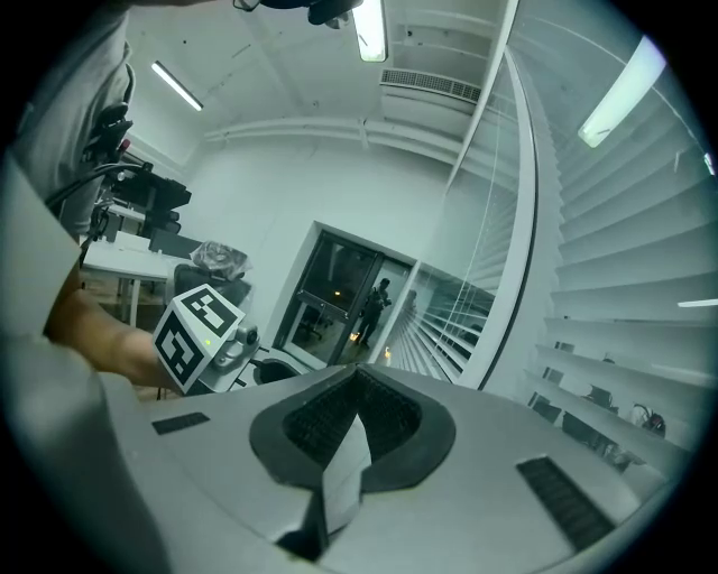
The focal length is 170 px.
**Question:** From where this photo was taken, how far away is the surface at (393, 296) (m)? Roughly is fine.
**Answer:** 2.0 metres

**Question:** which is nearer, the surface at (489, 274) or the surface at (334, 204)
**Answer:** The surface at (489, 274)

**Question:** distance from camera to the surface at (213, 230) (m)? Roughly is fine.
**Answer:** 2.2 metres

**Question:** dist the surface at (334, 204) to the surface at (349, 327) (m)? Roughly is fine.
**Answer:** 1.5 metres

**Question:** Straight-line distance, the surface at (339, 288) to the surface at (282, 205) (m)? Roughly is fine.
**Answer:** 1.3 metres

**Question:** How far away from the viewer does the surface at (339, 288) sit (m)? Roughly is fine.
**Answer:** 2.1 metres

